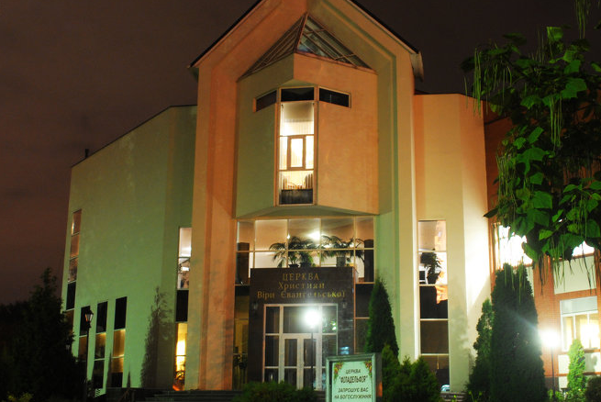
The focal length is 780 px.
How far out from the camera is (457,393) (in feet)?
90.2

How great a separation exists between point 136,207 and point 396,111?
40.6 feet

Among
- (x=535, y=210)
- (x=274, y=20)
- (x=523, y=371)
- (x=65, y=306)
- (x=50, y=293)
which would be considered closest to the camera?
(x=535, y=210)

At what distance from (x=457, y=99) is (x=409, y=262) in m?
7.56

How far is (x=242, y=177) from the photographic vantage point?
30000 millimetres

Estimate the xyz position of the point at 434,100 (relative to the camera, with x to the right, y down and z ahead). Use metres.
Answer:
(5.33, -4.00, 31.07)

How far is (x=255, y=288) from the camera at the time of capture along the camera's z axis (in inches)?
1134

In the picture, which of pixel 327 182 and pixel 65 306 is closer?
pixel 327 182

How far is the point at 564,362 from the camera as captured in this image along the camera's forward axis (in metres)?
27.4

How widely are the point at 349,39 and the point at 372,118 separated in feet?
12.2

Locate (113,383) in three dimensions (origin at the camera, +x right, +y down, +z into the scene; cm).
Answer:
(-797, 775, 3330)

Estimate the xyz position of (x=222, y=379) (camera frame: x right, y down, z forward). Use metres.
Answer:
(-2.84, 6.50, 28.54)

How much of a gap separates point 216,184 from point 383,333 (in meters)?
9.02

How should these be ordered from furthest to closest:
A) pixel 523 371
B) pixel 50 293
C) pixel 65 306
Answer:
1. pixel 65 306
2. pixel 50 293
3. pixel 523 371

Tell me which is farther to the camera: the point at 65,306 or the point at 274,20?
the point at 65,306

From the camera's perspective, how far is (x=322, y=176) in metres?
28.2

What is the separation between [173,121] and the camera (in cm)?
3317

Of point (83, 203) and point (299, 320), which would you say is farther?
point (83, 203)

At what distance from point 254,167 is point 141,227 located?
680cm

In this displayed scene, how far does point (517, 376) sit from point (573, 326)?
7.44 meters

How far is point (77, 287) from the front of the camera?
37911 millimetres

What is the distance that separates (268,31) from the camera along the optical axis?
104ft

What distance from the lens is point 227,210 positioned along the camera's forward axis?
3032 centimetres
